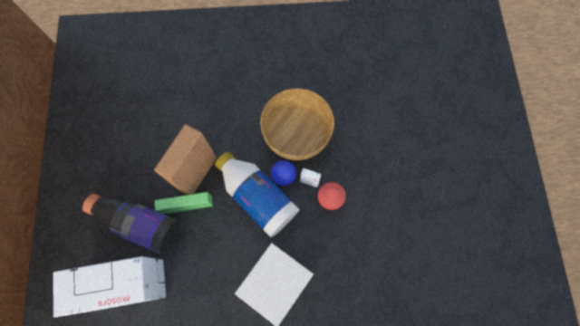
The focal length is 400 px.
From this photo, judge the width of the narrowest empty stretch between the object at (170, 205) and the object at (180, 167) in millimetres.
5 mm
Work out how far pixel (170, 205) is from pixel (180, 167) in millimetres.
92 mm
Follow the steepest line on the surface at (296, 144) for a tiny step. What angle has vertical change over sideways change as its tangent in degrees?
0°
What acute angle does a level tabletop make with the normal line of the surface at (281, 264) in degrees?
90°
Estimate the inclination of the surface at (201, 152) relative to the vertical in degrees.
0°
